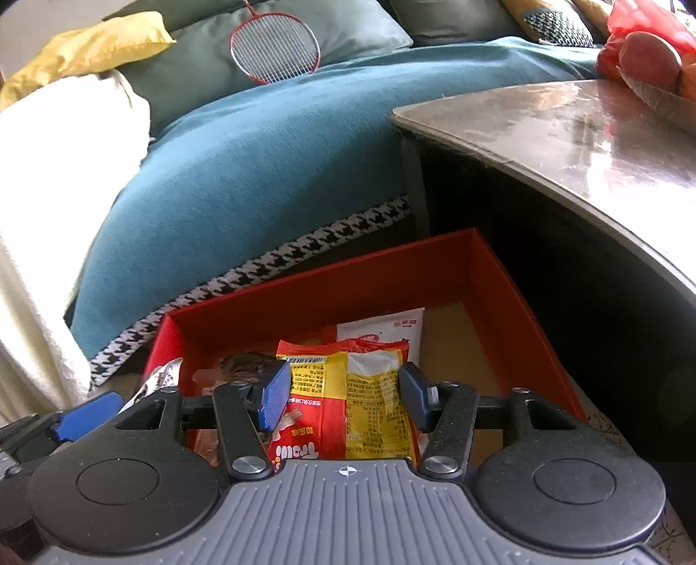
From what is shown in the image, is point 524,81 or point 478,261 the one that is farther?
point 524,81

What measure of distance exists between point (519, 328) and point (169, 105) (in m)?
0.77

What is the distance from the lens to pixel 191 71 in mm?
544

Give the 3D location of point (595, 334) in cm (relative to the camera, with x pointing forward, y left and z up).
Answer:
(16.5, -16.1, -2.6)

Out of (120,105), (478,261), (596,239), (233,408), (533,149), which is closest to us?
(233,408)

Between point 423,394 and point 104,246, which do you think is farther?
point 104,246

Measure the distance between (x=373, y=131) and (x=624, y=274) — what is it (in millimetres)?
232

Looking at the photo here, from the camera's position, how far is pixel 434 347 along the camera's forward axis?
25.4 cm

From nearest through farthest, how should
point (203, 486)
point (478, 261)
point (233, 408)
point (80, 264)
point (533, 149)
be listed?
point (203, 486) → point (233, 408) → point (533, 149) → point (478, 261) → point (80, 264)

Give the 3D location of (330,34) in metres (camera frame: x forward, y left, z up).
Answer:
(0.609, 0.044, 0.644)

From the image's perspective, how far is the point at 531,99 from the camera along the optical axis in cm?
24.0

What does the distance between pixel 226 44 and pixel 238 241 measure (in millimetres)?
641

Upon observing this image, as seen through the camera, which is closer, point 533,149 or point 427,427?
point 427,427

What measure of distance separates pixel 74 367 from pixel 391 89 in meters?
0.41

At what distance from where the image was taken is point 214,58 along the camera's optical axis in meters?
0.55

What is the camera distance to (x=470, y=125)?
20.5 centimetres

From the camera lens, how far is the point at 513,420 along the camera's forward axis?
0.07 meters

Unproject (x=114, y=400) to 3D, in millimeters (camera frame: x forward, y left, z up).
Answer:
(166, 155, -70)

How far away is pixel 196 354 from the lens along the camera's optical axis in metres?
0.29

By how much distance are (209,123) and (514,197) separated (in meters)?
0.50

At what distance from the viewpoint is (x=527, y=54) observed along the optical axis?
1.122 feet

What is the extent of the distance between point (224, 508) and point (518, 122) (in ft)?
0.91

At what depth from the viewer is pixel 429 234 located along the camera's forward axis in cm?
34.4
